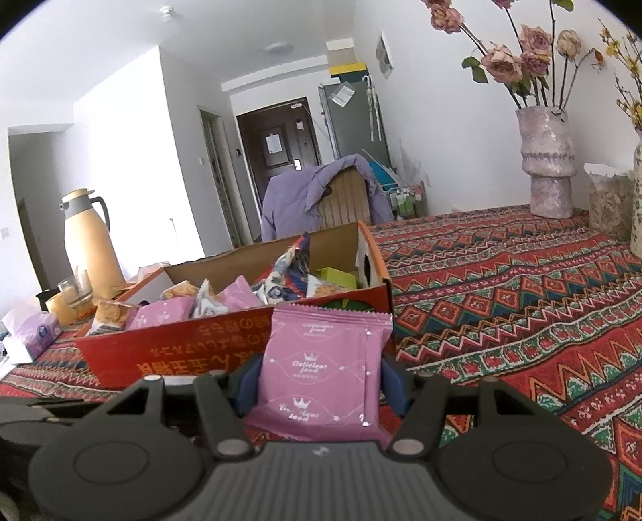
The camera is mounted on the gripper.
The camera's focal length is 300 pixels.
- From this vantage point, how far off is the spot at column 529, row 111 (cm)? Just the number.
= 41.4
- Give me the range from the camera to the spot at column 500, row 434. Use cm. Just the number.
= 5.4
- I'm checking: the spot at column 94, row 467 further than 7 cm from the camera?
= Nope
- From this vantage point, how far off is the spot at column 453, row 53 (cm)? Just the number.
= 84.1
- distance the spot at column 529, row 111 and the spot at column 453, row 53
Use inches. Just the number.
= 29.4
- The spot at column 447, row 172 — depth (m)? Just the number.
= 1.400
